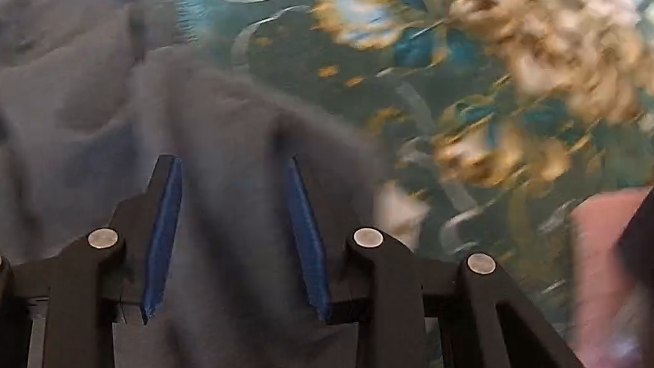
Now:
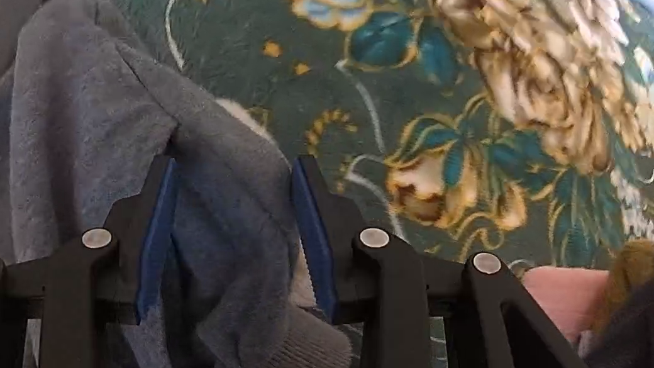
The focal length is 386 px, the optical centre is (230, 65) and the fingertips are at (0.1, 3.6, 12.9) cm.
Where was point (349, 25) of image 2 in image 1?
[386, 42]
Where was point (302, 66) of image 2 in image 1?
[353, 79]
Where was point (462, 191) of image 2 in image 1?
[507, 152]
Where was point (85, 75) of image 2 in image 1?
[192, 99]
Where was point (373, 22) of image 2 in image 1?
[405, 36]
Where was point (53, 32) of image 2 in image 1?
[164, 70]
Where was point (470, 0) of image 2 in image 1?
[484, 1]
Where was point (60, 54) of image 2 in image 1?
[173, 85]
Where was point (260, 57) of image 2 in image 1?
[319, 78]
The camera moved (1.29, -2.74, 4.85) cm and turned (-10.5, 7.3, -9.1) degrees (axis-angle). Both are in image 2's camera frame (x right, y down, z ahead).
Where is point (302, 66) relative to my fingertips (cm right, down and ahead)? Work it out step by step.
Match in image 1: (353, 79)
Lens distortion: small
Corrected for the turn = (353, 79) rotated by (10.5, -7.3, 9.1) degrees = (303, 24)
Shift in y = 24 - 66 = -42 px
Pixels from centre = 24 - 65 = -41 px
Depth = (focal length × move down - pixels from centre × move ahead) / shift = (386 × (-2.74) - (-41) × 4.85) / (-42) = (-1057.64 - (-198.85)) / (-42) = -858.79 / (-42) = 20.4 cm
Right of the camera = (x - centre x) × depth / focal length = (302 - 230) × 20.4 / 386 = 3.8 cm
Down from the camera = (y - centre y) × depth / focal length = (66 - 65) × 20.4 / 386 = 0.1 cm
From the fingertips = (right, down, depth) - fingertips = (3.8, 0.1, 20.4) - (0.1, 3.6, 12.9) = (3.7, -3.5, 7.5) cm
If I closed now, would that point be between the fingertips? no
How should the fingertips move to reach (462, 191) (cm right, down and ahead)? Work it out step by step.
Match in image 1: (507, 152)
Lens distortion: too large to triangulate
Depth ≈ 17.9 cm
Right of the camera ≈ 13.0 cm
Down from the camera ≈ 7.1 cm
From the fingertips = (right, down, depth) - fingertips = (13.0, 7.1, 17.9) - (0.1, 3.6, 12.9) = (12.9, 3.5, 5.0) cm
If I closed now, would that point be between the fingertips? no
